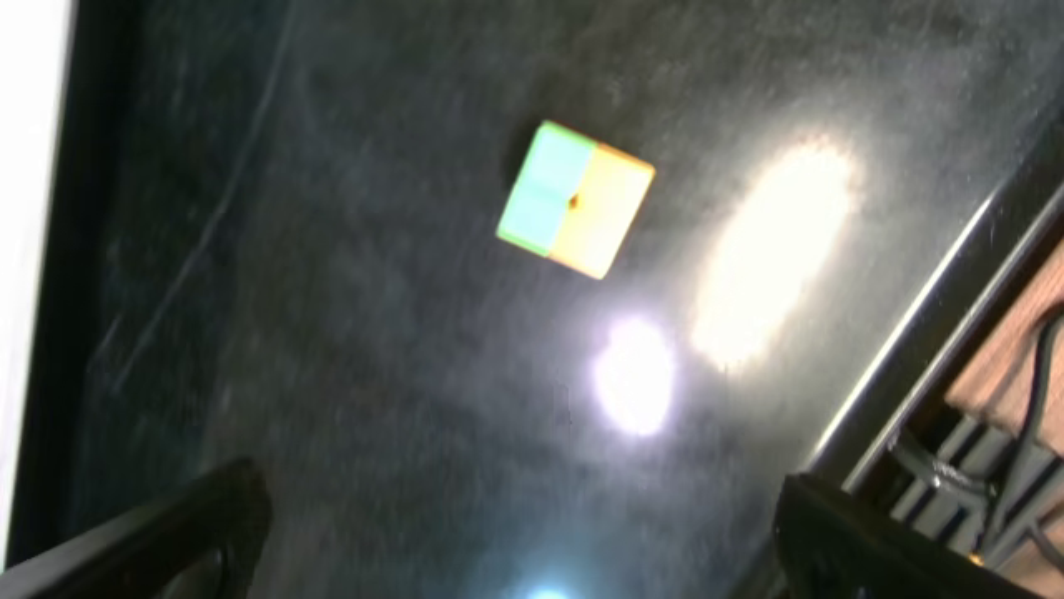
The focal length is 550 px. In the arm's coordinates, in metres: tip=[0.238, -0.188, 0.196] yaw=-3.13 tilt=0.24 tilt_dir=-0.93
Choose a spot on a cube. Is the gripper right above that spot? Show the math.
Cube: pixel (576, 198)
Going straight down, the gripper lands at: (589, 253)
Error right in the image ~ -0.005 m
Error up in the image ~ 0.032 m
Image right, in the arm's axes = (cos(yaw), sin(yaw)) = (cos(-3.13), sin(-3.13)) = (-1.000, -0.012)
Image up, in the arm's axes = (-sin(yaw), cos(yaw)) = (0.012, -1.000)
Move = error right * image right + error up * image up = -0.005 * (-1.000, -0.012) + 0.032 * (0.012, -1.000) = (0.005, -0.032) m
New position = tip + move = (0.238, -0.188) + (0.005, -0.032) = (0.243, -0.220) m
Length of the move = sqrt(0.005**2 + (-0.032)**2) = 0.032 m
Lined up (within 0.02 m)? 0.032 >= 0.02, so no
